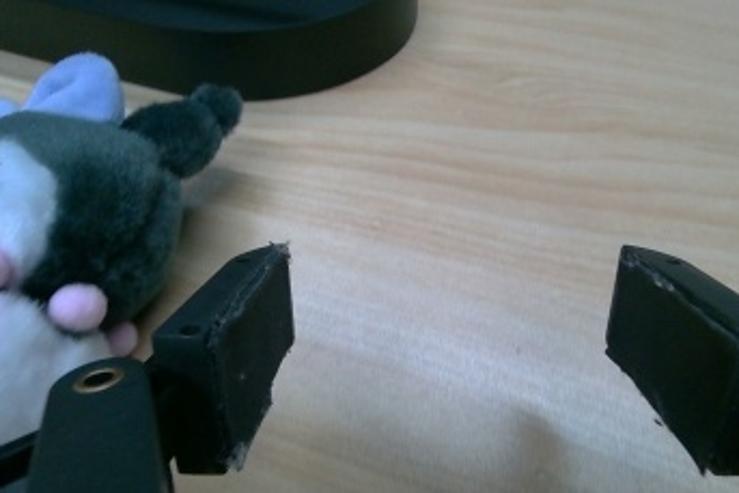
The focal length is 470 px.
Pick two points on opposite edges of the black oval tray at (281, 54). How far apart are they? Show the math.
Real span ≈ 16.9 cm
Edge pixels: (7, 50), (399, 50)
Span in pixels = 399 - 7 = 392 px
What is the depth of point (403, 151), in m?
0.175
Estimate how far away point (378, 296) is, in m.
0.138
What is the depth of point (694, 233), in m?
0.157
